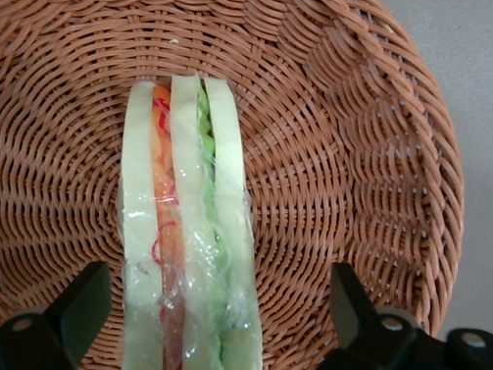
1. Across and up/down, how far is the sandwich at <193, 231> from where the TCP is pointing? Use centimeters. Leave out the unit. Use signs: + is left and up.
+1.0, +2.3
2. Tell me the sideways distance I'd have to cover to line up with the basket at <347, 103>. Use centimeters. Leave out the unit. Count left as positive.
-6.0
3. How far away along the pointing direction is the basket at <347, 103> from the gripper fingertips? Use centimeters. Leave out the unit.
3.8
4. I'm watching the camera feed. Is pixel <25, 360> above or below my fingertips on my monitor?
below
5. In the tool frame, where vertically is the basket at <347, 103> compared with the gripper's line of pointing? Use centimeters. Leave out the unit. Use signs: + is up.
+6.9
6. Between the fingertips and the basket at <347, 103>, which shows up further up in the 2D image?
the basket at <347, 103>
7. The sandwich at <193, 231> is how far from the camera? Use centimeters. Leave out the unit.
14.6
